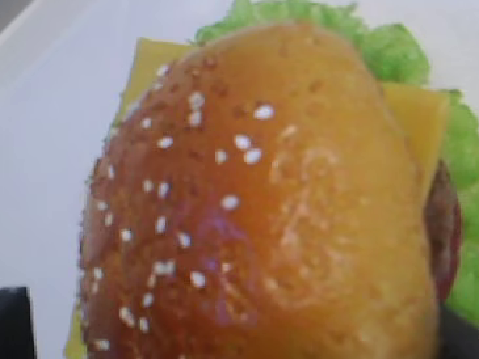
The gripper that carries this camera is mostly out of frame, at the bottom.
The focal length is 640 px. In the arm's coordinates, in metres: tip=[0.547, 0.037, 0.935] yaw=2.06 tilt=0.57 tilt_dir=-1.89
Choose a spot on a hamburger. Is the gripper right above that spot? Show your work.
Hamburger: at (267, 267)
Spot straight below the gripper: (201, 354)
Offset right in the image ≈ 0.022 m
Offset up in the image ≈ 0.019 m
Image right, in the arm's axes = (cos(yaw), sin(yaw)) = (cos(2.06), sin(2.06)) = (-0.470, 0.883)
Image up, in the arm's axes = (-sin(yaw), cos(yaw)) = (-0.883, -0.470)
Move = offset right × image right + offset up × image up = 0.022 × (-0.470, 0.883) + 0.019 × (-0.883, -0.470) = (-0.027, 0.010) m
New position = tip + move = (0.547, 0.037) + (-0.027, 0.010) = (0.520, 0.047) m
Length of the move = √((-0.027)² + 0.010²) = 0.029 m
Lined up (within 0.02 m)? 0.029 ≥ 0.02, so no
